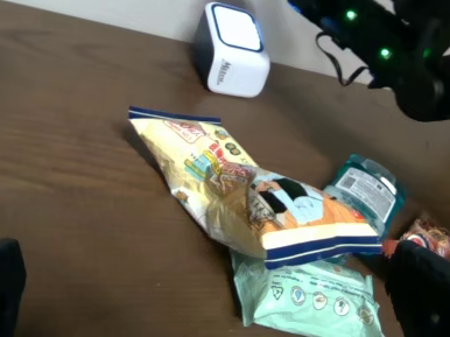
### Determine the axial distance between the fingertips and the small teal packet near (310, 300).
Around 0.112 metres

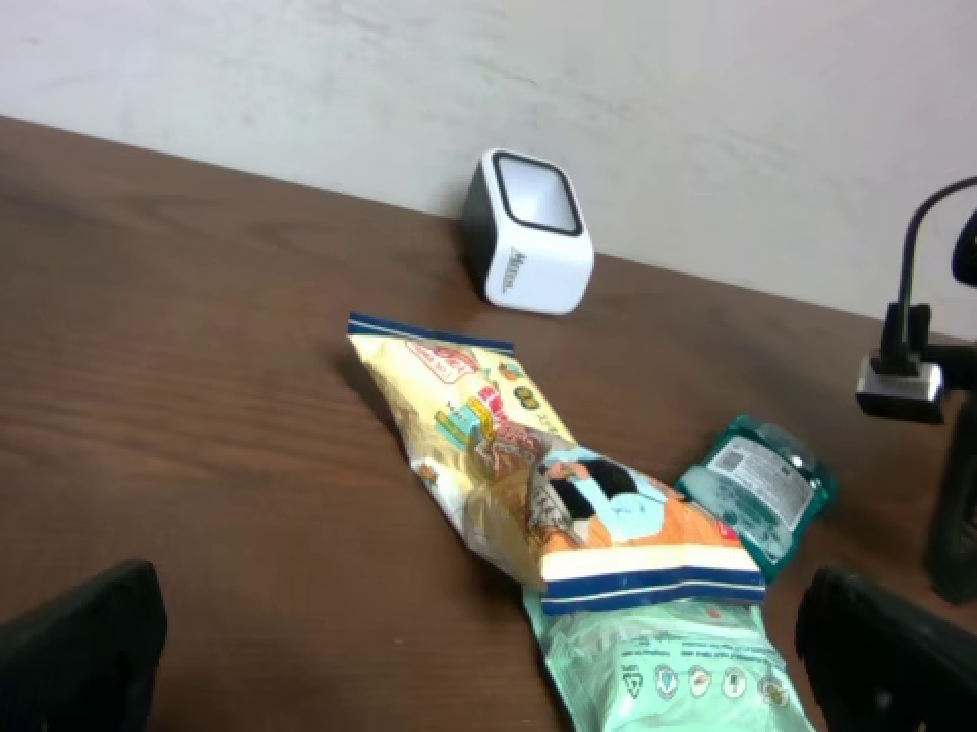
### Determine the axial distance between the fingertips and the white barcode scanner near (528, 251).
Around 0.407 metres

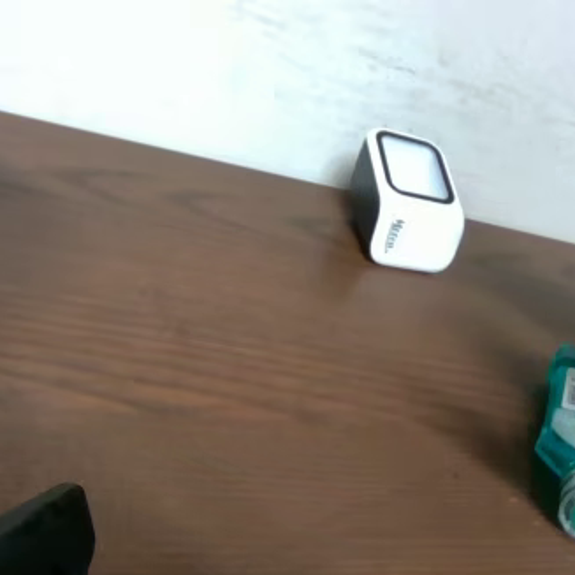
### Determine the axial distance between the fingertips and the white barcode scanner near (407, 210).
Around 0.409 metres

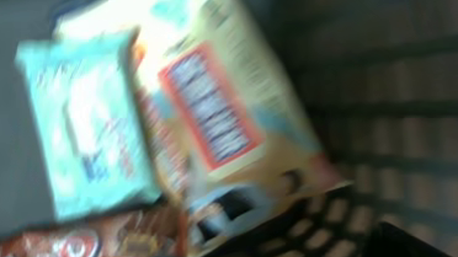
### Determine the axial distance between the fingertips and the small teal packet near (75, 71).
Around 0.196 metres

